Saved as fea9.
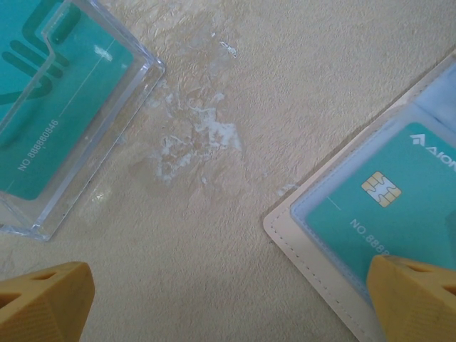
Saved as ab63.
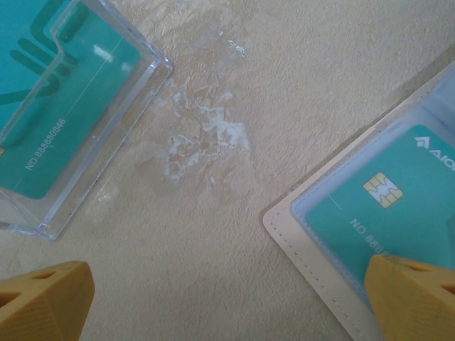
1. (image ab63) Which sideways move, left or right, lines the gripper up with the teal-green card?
Left.
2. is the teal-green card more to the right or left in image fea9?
Left.
